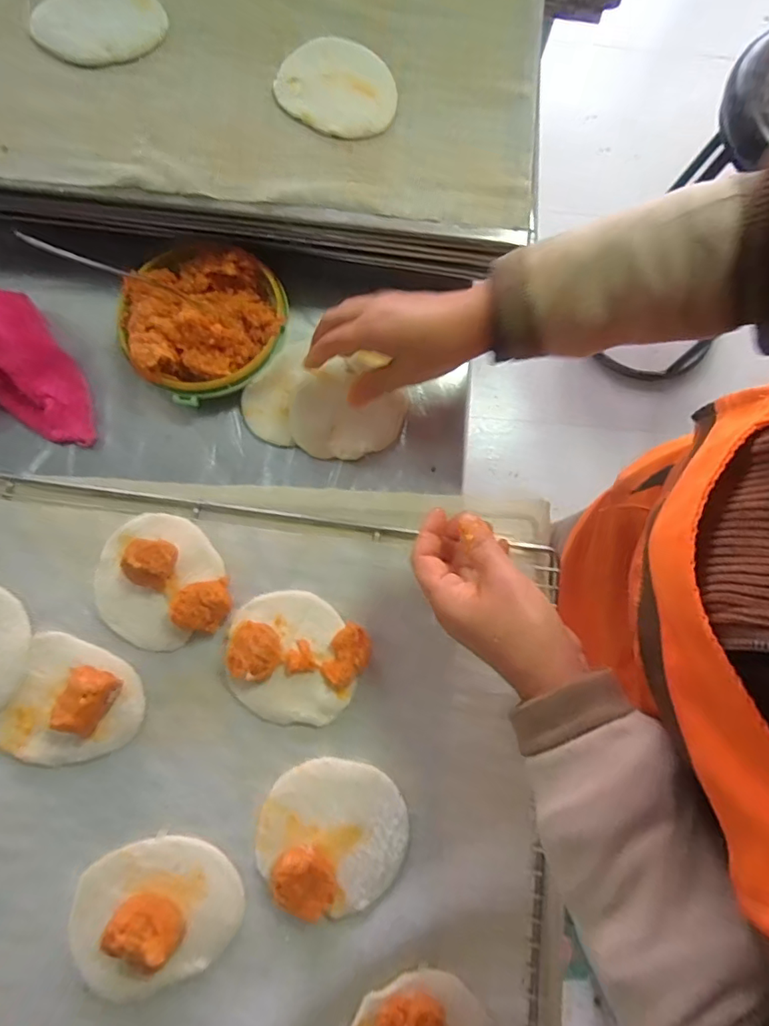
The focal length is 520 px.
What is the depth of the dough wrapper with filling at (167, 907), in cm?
33.3
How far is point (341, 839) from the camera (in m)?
0.339
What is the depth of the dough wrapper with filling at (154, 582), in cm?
38.6
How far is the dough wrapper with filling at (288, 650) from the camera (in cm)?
38.5
